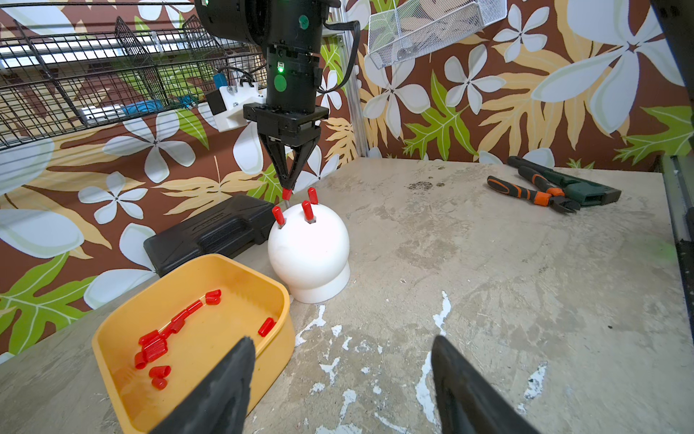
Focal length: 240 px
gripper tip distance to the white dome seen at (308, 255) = 213mm
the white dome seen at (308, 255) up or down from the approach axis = down
